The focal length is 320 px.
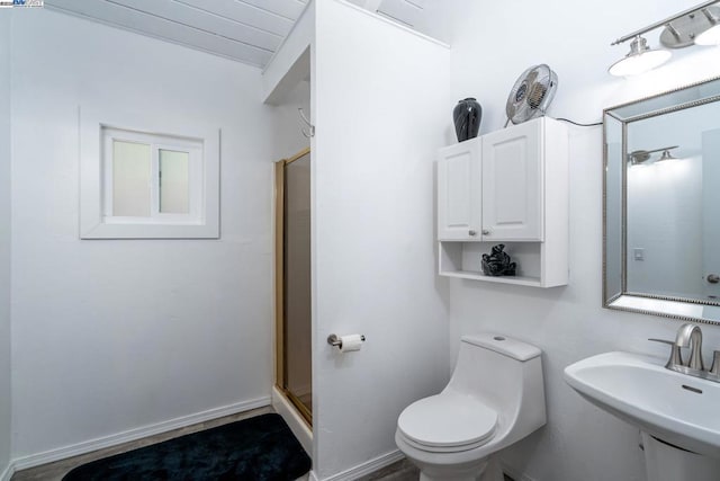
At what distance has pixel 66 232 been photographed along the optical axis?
1882mm

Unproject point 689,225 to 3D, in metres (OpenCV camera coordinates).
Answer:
(1.15, -0.05, 1.12)

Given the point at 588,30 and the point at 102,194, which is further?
the point at 102,194

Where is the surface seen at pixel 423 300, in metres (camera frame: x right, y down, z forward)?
(0.38, 0.35, 1.92)

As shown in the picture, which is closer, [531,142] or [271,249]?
[531,142]

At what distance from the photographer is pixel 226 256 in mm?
2342

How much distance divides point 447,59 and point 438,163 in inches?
28.5

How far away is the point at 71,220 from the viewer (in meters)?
1.89

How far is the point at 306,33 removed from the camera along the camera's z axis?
67.0 inches

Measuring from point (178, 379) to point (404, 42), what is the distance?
2.57 meters

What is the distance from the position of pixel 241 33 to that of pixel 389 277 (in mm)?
1853

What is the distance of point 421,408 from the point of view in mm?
1492

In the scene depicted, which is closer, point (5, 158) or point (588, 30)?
point (588, 30)

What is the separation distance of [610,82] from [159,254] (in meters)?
2.58

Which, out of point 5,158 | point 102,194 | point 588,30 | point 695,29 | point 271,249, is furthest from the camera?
point 271,249

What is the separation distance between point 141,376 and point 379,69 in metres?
2.38

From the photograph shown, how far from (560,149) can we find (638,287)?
0.63 metres

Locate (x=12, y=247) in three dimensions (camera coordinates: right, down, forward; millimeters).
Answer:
(-1898, 37, 1761)

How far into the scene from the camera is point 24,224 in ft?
5.87

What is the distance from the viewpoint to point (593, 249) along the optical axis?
4.42ft

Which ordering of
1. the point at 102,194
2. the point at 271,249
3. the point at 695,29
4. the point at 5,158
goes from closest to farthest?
the point at 695,29 → the point at 5,158 → the point at 102,194 → the point at 271,249

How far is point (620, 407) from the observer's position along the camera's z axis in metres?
0.92

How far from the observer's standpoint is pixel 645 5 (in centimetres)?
118
